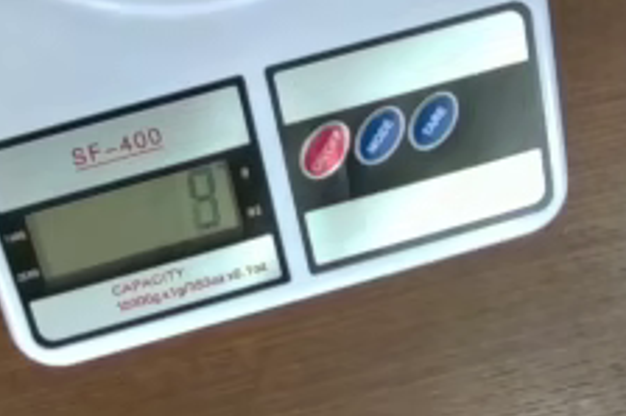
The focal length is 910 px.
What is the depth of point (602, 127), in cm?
25.6
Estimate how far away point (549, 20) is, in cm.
22.8
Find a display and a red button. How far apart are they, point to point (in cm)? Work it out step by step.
Display: pixel (174, 210), depth ≈ 22.9 cm
Red button: pixel (331, 140), depth ≈ 22.9 cm
Offset across the image ≈ 4.3 cm
Depth offset = 22.9 - 22.9 = 0.0 cm
Total distance = √(offset across the image² + depth offset²) = √(4.3² + 0.0²) = 4.3 cm
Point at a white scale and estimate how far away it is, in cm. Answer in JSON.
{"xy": [250, 143], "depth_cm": 22.7}
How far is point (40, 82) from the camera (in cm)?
21.6
